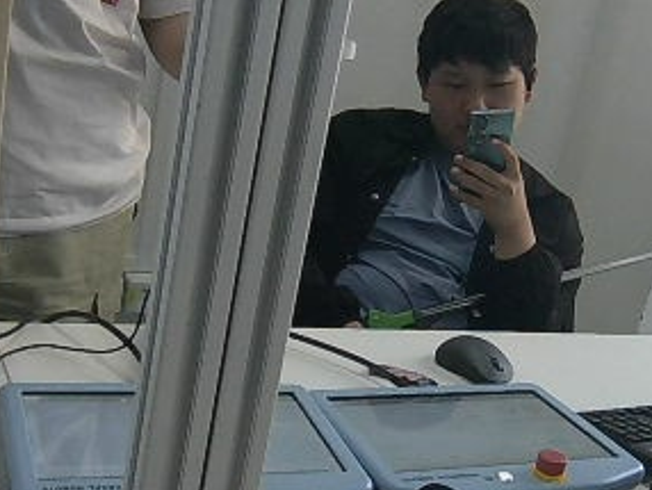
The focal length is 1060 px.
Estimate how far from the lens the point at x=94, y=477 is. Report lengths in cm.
Roughly 85.3 cm from the viewpoint.
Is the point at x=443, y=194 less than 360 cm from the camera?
yep
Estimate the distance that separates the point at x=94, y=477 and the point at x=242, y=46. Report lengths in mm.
I get 507 mm.
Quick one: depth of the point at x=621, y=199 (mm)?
2412 mm.
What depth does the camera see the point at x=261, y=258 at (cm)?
Somewhere near 48.3 cm.
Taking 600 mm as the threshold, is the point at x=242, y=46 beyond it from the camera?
nope
